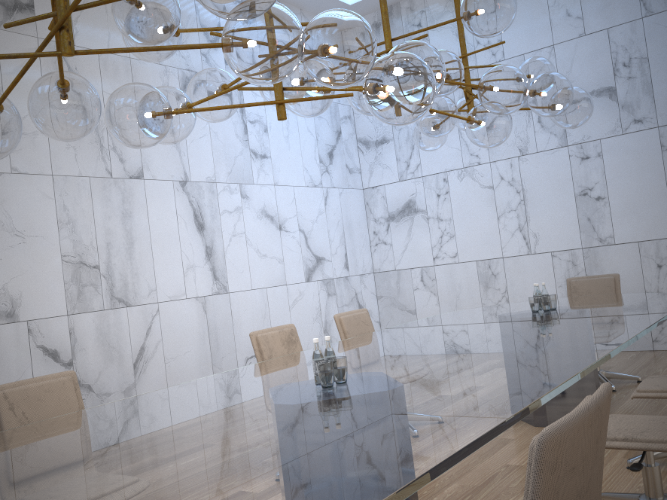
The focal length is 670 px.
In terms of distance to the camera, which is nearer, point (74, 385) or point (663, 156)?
point (74, 385)

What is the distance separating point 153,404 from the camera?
307 cm

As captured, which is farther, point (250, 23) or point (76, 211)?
point (76, 211)

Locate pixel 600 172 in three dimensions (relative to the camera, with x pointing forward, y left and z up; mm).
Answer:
(7945, -3145, 920)

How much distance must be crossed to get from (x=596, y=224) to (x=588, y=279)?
170 centimetres

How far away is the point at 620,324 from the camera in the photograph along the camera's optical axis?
3.88m

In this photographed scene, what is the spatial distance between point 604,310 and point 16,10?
214 inches

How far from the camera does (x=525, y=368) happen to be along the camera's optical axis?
112 inches

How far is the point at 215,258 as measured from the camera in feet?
24.1

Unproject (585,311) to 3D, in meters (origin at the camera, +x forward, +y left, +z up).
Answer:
(4.85, -1.81, -0.44)

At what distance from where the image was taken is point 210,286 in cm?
723

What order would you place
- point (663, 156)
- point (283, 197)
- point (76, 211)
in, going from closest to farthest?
point (76, 211)
point (663, 156)
point (283, 197)

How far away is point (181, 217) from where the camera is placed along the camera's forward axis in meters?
7.02

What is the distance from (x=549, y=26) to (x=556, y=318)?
4923 millimetres

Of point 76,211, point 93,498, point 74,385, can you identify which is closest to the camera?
point 93,498

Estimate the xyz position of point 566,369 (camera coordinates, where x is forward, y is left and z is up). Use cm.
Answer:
(272, -94, -48)

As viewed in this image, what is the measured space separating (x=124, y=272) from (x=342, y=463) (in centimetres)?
503

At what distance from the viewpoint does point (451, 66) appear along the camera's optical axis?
400cm

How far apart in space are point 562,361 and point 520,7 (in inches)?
263

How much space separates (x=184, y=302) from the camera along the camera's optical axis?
691 centimetres

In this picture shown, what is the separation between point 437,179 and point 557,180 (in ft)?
5.37

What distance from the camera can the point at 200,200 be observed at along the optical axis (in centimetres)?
727
